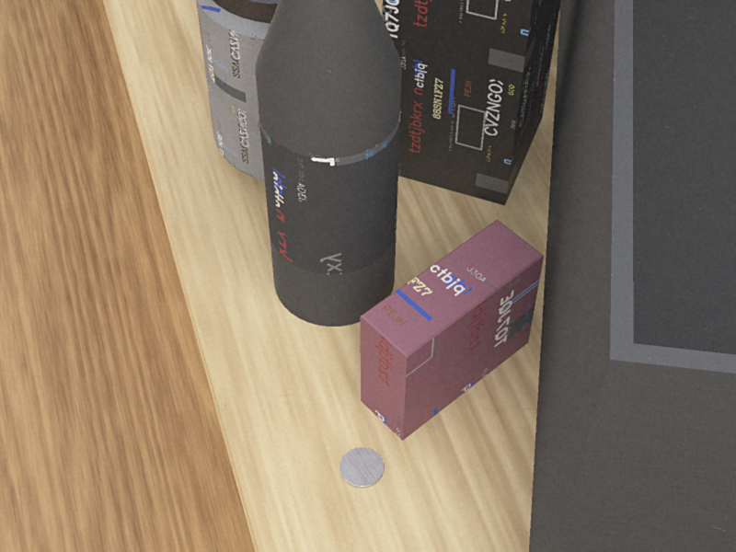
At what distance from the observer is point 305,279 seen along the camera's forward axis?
0.563 m

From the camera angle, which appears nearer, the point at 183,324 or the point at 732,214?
the point at 732,214

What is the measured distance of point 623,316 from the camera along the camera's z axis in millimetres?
316

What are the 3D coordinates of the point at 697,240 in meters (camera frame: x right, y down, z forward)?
(0.168, -0.018, 0.619)

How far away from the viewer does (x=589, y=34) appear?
1.606ft

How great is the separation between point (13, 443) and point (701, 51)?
35.22 inches

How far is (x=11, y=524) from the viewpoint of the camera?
1.257m

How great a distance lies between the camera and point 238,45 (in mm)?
573

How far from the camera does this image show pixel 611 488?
355mm

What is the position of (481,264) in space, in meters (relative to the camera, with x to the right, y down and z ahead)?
(0.049, -0.005, 0.527)

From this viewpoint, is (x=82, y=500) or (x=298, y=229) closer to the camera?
(x=298, y=229)

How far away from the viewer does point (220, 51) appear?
0.586 meters

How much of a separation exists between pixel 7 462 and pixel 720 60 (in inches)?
35.42

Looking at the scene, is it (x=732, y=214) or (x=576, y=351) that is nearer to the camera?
(x=576, y=351)

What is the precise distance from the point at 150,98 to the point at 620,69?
1.223ft

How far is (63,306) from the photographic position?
143.7 cm

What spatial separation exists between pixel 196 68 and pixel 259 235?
135 millimetres
